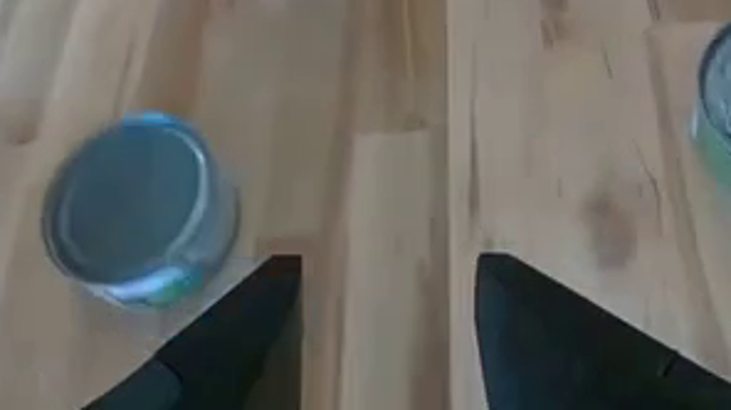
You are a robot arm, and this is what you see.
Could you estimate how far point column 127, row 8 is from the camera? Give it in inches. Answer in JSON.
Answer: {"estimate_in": 17.9}
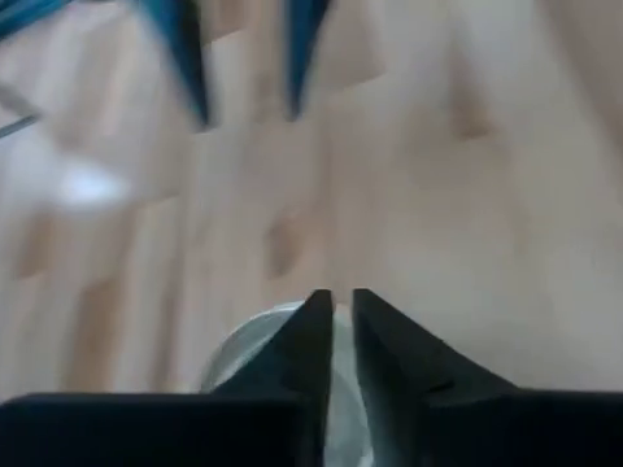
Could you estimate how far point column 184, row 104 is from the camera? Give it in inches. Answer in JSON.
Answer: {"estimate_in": 12.5}
